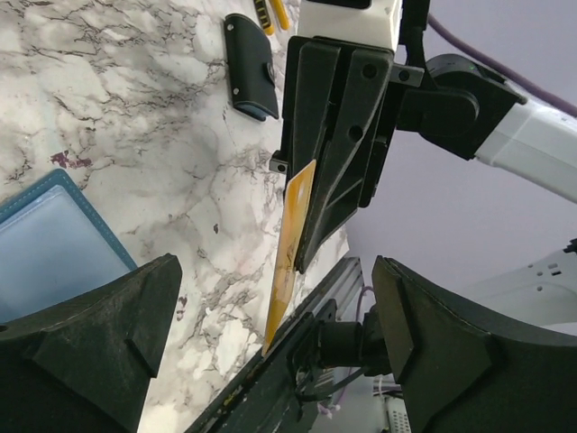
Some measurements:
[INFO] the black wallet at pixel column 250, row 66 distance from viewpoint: 396 millimeters
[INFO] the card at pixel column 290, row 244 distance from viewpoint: 180 millimeters
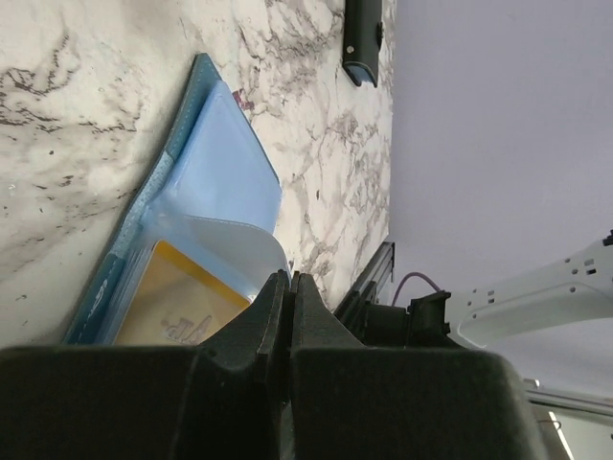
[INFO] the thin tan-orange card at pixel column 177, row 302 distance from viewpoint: 163 millimeters
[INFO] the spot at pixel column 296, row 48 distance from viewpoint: 272 millimeters
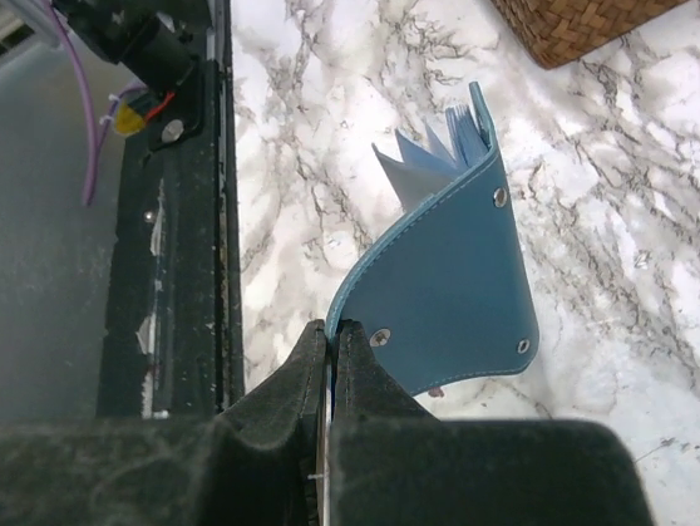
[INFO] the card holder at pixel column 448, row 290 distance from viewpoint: 159 millimeters
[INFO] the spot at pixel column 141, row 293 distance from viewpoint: 452 millimeters
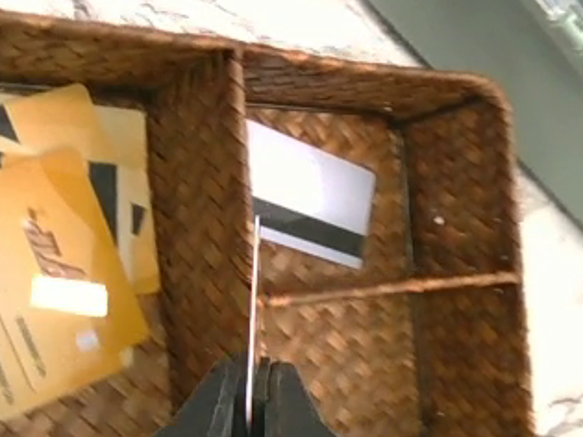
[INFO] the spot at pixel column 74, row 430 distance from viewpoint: 291 millimeters
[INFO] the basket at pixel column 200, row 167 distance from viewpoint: 289 millimeters
